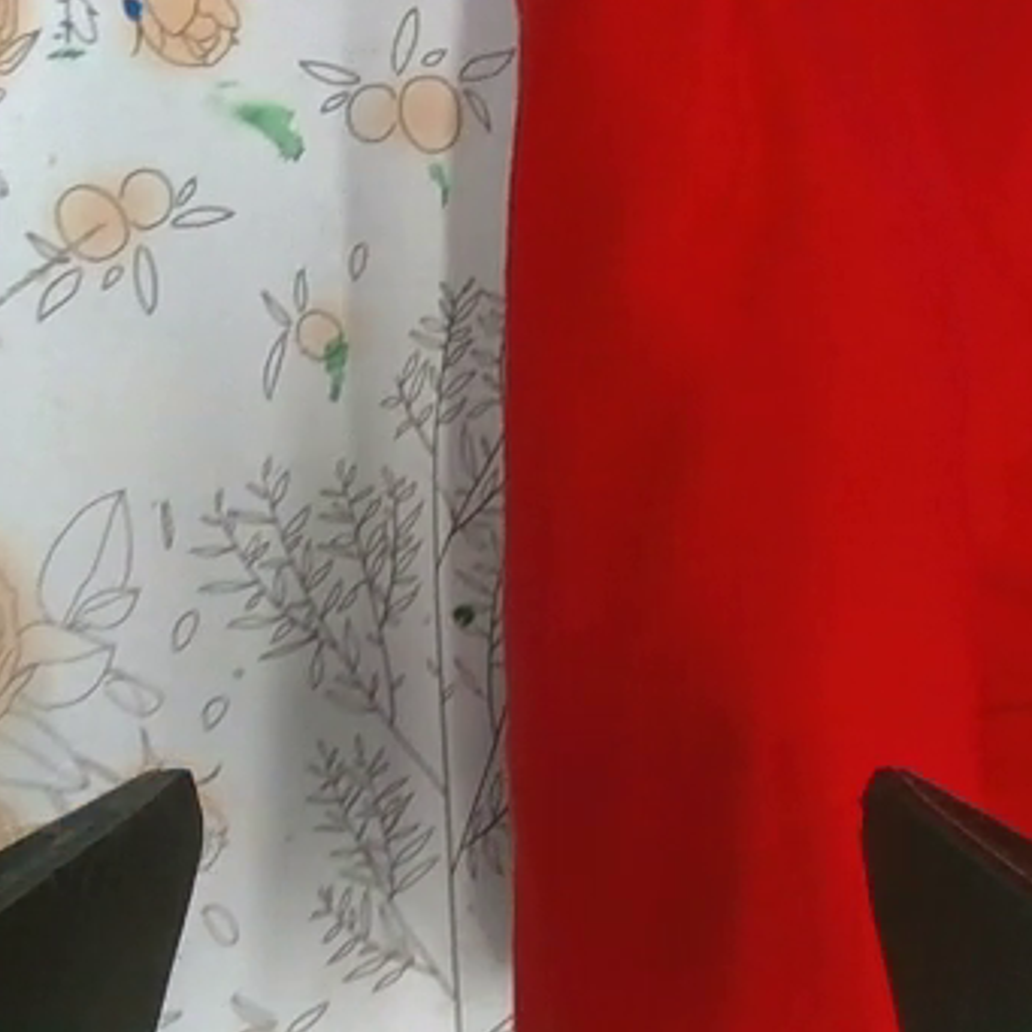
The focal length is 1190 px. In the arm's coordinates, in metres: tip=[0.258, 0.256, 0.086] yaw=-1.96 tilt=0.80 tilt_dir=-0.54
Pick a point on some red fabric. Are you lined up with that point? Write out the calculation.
Red fabric: at (909, 207)
Spot straight below the gripper: (472, 717)
Gap right in the image ≈ 0.065 m
Gap up in the image ≈ 0.085 m
Image right, in the arm's axes = (cos(yaw), sin(yaw)) = (cos(-1.96), sin(-1.96)) = (-0.379, -0.925)
Image up, in the arm's axes = (-sin(yaw), cos(yaw)) = (0.925, -0.379)
Move = gap right × image right + gap up × image up = 0.065 × (-0.379, -0.925) + 0.085 × (0.925, -0.379) = (0.054, -0.092) m
Goal = tip + move = (0.258, 0.256) + (0.054, -0.092) = (0.312, 0.164) m
Distance to move = √(0.054² + (-0.092)²) = 0.107 m
Lined up (within 0.02 m)? 0.107 ≥ 0.02, so no
